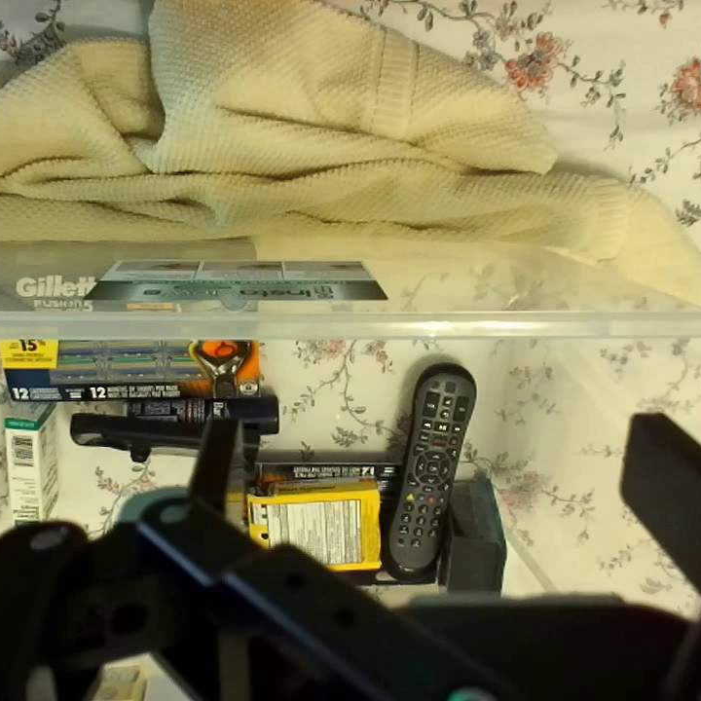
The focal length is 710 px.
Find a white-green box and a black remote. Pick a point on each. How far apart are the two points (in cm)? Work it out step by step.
White-green box: at (30, 466), depth: about 58.0 cm
Black remote: at (431, 466), depth: about 58.3 cm
Difference across the image: about 32.6 cm
Depth difference = 58.3 - 58.0 = 0.3 cm
Total distance = sqrt(difference across the image^2 + depth difference^2) = sqrt(32.6^2 + 0.3^2) = 32.6 cm
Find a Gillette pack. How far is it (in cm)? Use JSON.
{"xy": [128, 369], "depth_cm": 56.6}
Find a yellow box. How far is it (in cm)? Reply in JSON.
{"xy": [322, 526], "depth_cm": 59.8}
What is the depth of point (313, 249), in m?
0.52
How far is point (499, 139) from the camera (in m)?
0.48
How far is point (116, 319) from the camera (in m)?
0.29
